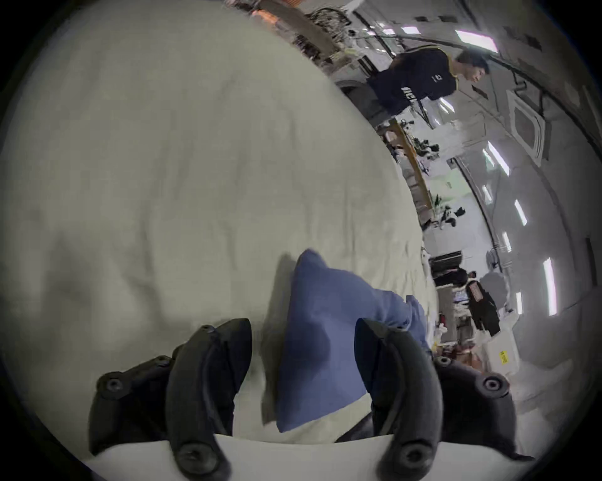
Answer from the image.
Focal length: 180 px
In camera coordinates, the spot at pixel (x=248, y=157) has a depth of 12.8 cm.
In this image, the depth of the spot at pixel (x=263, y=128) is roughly 14.8 cm.
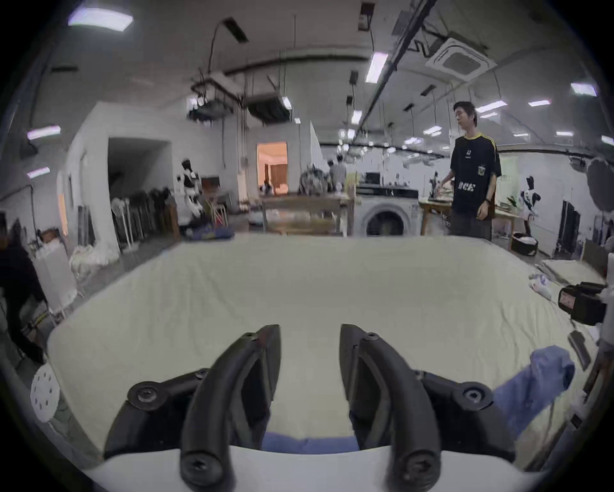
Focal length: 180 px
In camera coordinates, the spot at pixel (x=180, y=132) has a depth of 355.6 cm.
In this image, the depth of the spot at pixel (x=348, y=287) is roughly 52.1 cm.
